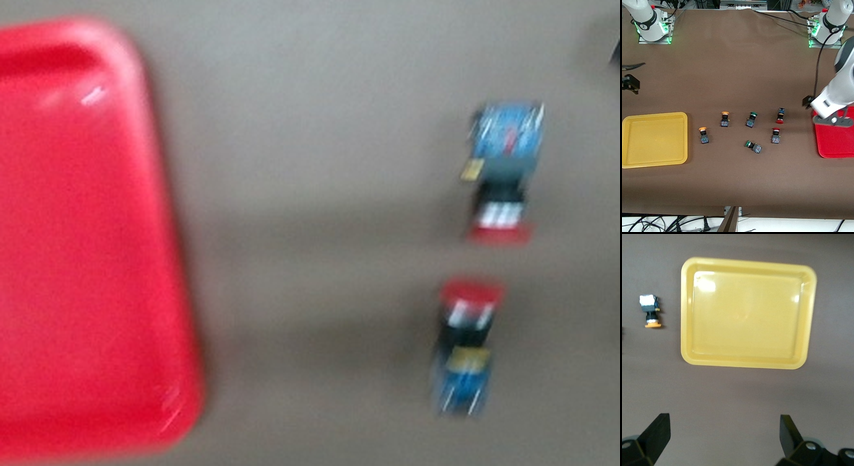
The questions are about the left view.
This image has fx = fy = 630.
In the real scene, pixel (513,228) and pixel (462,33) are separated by 12 centimeters, point to point.
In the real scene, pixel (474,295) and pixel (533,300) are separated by 4 centimeters, point to point.
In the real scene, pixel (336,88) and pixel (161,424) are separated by 24 centimeters, point to point.
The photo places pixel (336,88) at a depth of 38 centimeters.
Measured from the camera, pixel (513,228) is 39 centimeters away.
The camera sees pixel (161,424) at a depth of 41 centimeters.
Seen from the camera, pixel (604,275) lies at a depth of 41 centimeters.
